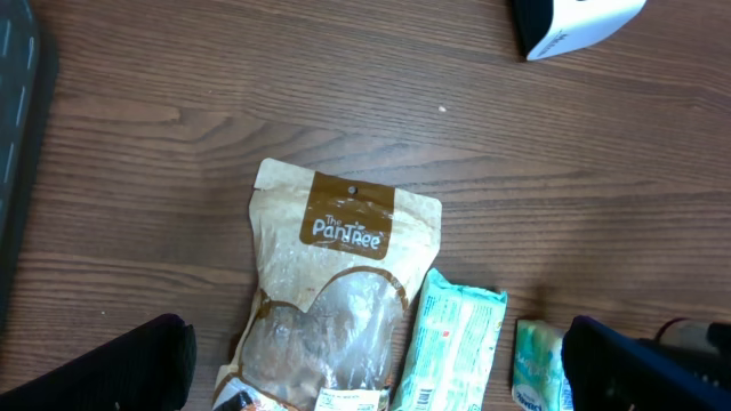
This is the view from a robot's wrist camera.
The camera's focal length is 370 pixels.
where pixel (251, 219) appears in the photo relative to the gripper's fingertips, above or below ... above
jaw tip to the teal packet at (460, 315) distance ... 23 cm
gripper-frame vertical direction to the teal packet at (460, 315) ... down
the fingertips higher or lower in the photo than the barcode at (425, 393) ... higher
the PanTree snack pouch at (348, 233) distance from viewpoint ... 29 cm
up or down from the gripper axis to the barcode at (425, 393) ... down
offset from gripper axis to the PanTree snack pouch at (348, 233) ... left 1 cm and down 7 cm
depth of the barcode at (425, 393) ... 30 cm
